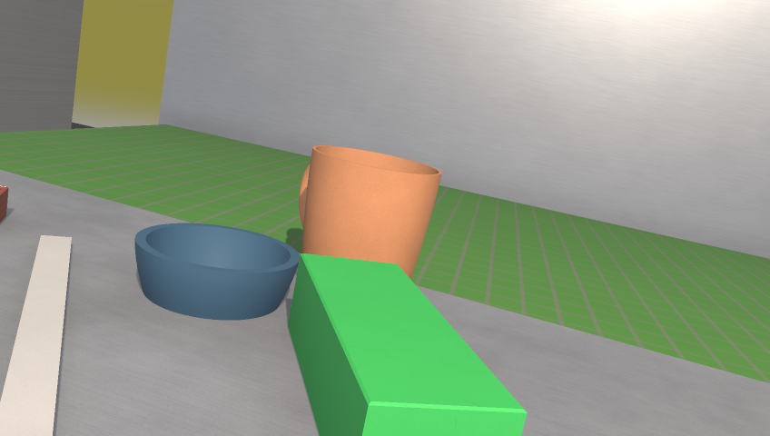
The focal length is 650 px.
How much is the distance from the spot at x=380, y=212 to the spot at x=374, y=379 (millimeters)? 150 millimeters
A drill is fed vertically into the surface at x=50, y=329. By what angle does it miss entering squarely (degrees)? 0 deg
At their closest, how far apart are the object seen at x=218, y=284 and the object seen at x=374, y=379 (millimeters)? 9 millimeters
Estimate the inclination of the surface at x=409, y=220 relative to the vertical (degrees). 4 deg
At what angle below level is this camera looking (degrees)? 11 deg
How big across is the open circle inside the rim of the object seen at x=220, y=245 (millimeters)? 69 millimeters
